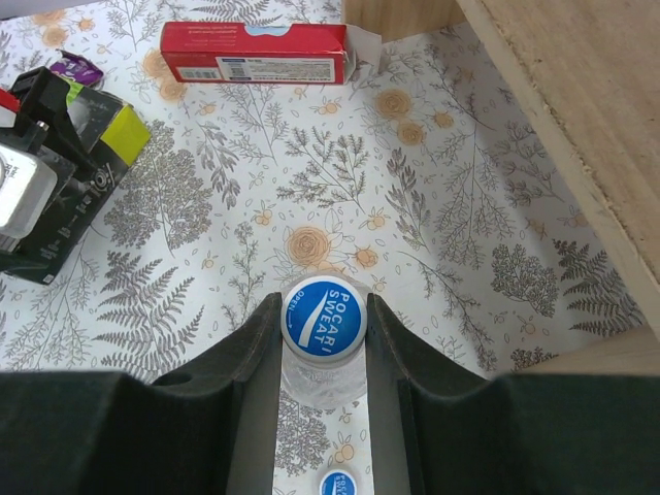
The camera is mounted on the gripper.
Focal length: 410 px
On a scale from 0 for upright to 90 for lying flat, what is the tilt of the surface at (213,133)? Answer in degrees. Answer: 90°.
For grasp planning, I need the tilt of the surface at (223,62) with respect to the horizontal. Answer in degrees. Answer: 89°.
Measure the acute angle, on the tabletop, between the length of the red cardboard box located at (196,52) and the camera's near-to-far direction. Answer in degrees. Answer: 84°.
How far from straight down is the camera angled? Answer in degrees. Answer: 20°.
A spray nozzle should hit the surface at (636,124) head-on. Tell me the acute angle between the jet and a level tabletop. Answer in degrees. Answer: 90°.
